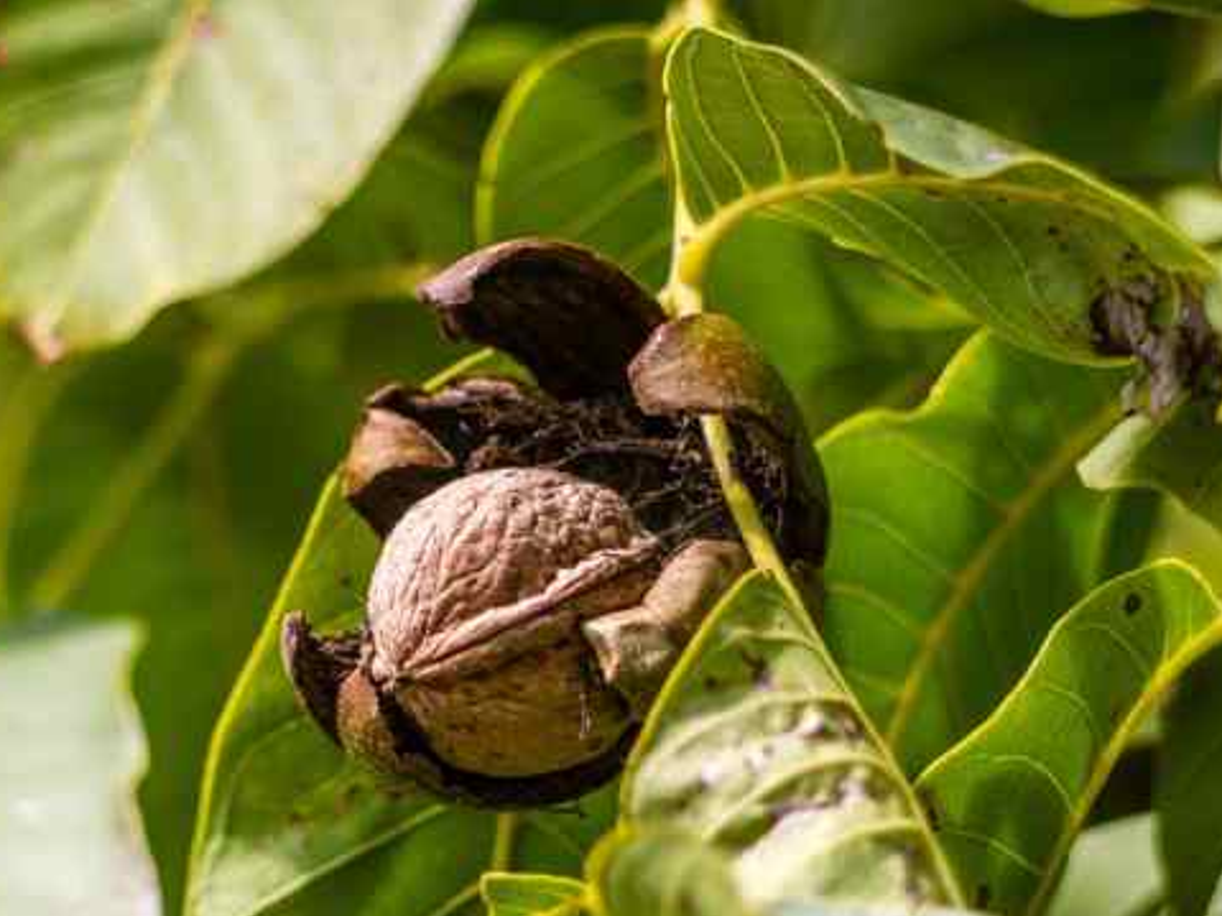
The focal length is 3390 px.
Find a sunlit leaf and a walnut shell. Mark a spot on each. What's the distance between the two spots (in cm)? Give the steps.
Sunlit leaf: at (912, 192), depth: about 37.0 cm
Walnut shell: at (506, 618), depth: about 34.3 cm
Offset across the image: about 6.3 cm
Depth offset = 37.0 - 34.3 = 2.7 cm
Straight-line distance = sqrt(offset across the image^2 + depth offset^2) = sqrt(6.3^2 + 2.7^2) = 6.9 cm
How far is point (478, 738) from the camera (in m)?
0.345
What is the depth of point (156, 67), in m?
0.458
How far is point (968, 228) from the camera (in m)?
0.371
